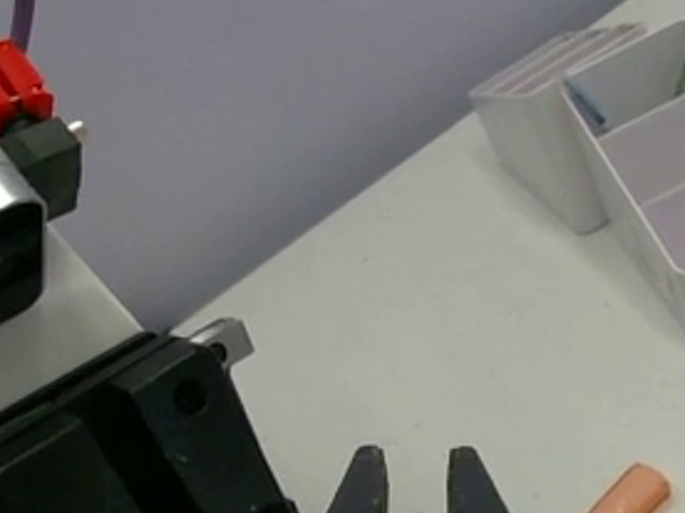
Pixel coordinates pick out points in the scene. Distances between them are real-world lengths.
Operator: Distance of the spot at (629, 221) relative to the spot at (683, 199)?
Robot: 4 cm
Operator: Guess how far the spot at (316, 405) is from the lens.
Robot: 71 cm
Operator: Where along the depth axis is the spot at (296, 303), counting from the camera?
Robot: 80 cm
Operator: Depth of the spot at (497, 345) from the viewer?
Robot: 67 cm
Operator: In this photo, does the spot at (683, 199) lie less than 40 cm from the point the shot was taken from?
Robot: Nope
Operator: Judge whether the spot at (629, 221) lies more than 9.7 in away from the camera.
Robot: Yep
